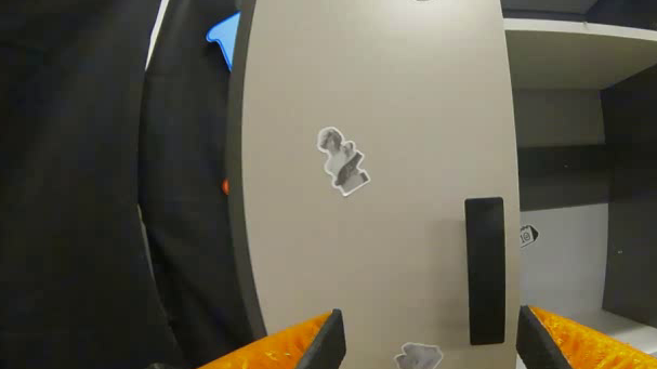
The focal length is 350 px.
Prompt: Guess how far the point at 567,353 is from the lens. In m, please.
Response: 0.088

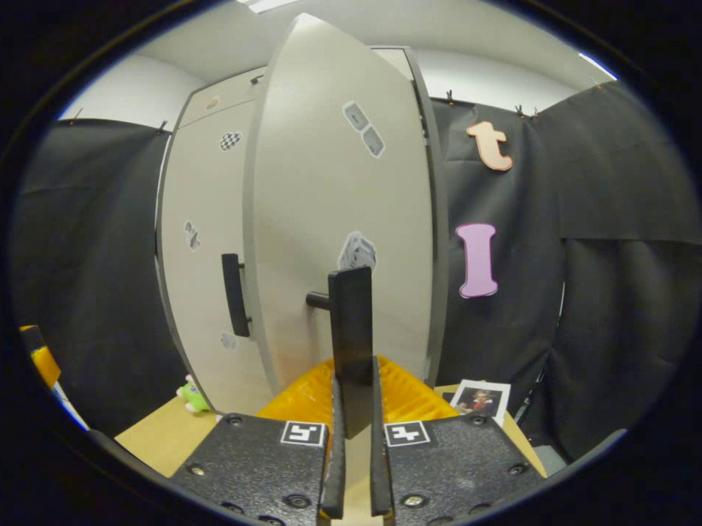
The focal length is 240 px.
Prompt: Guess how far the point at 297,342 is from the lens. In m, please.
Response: 0.142

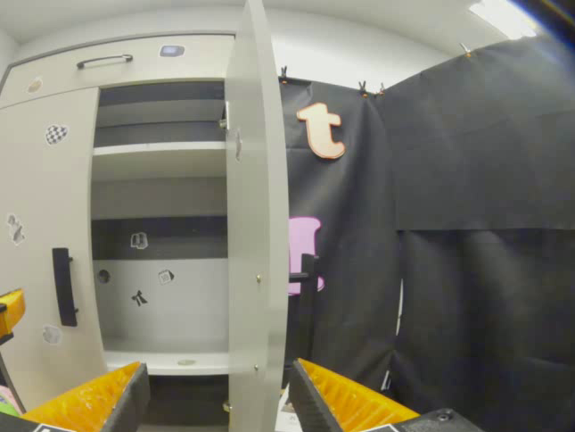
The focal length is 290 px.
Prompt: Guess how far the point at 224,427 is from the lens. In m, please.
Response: 0.539

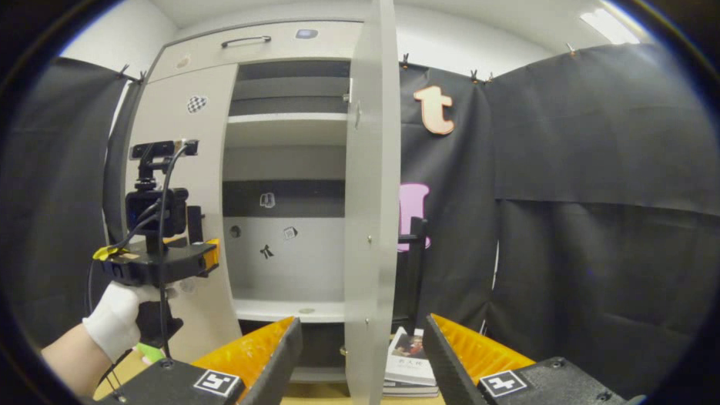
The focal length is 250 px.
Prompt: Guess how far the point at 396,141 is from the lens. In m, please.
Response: 0.189

